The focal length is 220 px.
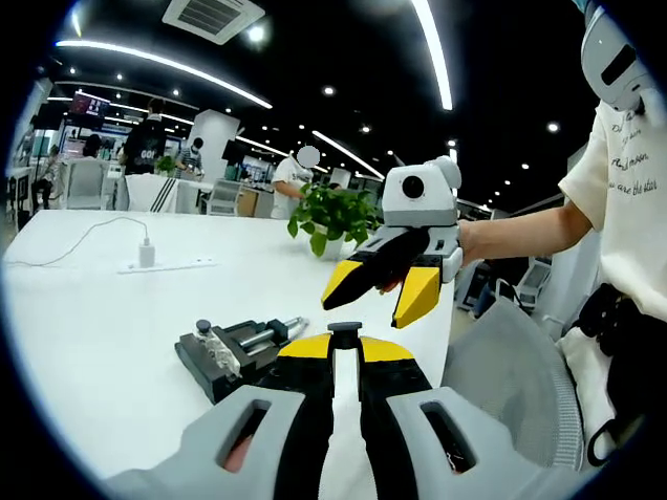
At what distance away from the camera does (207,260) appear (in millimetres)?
532

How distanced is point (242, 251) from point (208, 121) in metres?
5.514

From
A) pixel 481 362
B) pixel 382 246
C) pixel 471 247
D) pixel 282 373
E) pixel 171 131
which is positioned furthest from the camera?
pixel 171 131

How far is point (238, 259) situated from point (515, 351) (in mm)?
680

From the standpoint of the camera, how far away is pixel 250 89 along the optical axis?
134.25 inches

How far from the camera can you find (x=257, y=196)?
5.157m

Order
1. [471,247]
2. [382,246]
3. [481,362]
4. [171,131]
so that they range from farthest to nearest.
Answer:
[171,131] > [481,362] > [471,247] > [382,246]

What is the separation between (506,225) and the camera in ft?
0.752

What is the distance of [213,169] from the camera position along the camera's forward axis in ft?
14.828

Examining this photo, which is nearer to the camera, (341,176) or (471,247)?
(471,247)

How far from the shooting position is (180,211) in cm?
97.0

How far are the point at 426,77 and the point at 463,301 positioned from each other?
3.137 meters

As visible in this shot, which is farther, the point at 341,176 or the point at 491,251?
the point at 341,176

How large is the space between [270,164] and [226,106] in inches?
83.17

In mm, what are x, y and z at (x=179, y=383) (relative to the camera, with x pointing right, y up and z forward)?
(-179, -156, 176)

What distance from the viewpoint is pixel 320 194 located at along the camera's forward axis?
32.20 inches

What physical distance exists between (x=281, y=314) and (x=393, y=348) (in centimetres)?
34.7

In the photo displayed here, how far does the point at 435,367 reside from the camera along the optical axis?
334 mm

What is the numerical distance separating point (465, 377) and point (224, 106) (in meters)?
6.205

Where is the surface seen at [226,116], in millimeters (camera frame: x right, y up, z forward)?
(-2804, 3369, 4464)

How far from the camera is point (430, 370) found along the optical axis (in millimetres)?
323

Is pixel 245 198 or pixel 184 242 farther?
pixel 245 198

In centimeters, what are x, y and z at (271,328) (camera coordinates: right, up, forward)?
(-8.9, -11.2, 29.3)
